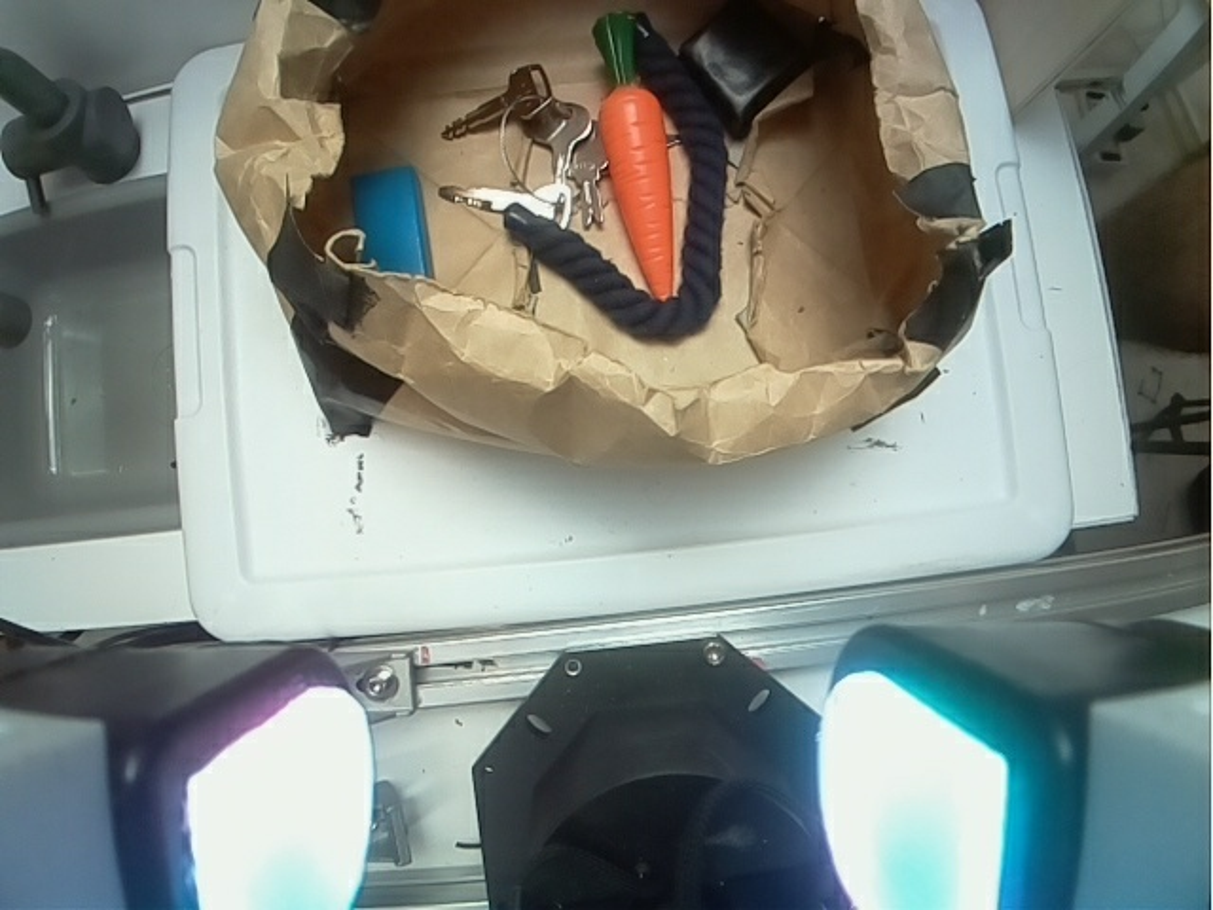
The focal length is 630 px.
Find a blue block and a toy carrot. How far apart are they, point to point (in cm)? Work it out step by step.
Blue block: pixel (395, 222), depth ≈ 27.8 cm
Toy carrot: pixel (643, 165), depth ≈ 26.8 cm
Offset in the image plane ≈ 11.3 cm
Depth offset = 27.8 − 26.8 = 1.0 cm
Distance = √(offset in the image plane² + depth offset²) = √(11.3² + 1.0²) = 11.3 cm
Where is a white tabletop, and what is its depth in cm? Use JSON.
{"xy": [626, 522], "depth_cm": 28.6}
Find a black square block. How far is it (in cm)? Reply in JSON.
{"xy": [751, 65], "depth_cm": 26.7}
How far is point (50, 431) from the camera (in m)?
0.295
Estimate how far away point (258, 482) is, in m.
0.289
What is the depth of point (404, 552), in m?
0.286
